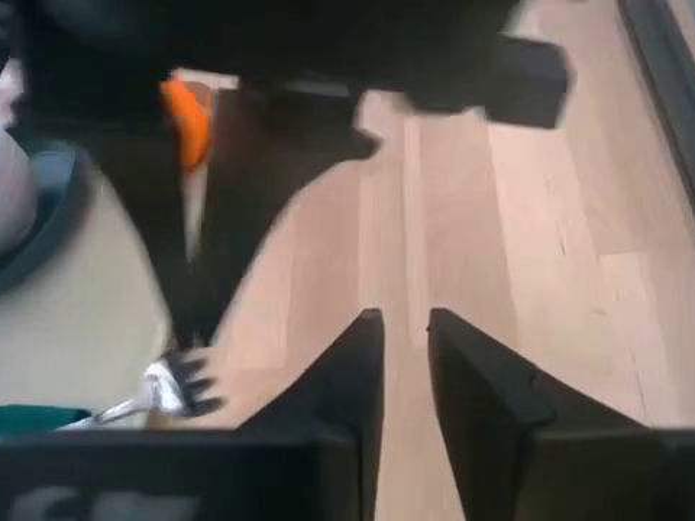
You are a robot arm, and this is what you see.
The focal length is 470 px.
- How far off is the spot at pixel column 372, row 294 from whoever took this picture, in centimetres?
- Around 30.1 centimetres.
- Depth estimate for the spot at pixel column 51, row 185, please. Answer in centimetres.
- Around 43.8 centimetres.
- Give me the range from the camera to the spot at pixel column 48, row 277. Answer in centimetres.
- Around 41.7 centimetres.
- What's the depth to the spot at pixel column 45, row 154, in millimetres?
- Around 467 millimetres.
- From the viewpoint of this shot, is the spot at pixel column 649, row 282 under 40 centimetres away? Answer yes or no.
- Yes.
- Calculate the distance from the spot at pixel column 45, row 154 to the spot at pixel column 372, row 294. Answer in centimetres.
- Around 38.2 centimetres.
